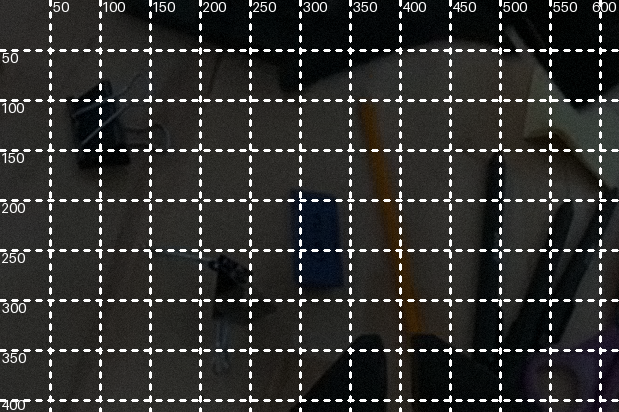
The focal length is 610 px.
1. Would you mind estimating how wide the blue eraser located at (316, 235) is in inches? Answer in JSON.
{"estimate_in": 0.9}
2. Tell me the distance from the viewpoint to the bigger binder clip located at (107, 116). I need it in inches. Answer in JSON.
{"estimate_in": 9.5}
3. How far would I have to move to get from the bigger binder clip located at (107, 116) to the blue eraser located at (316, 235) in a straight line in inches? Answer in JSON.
{"estimate_in": 3.8}
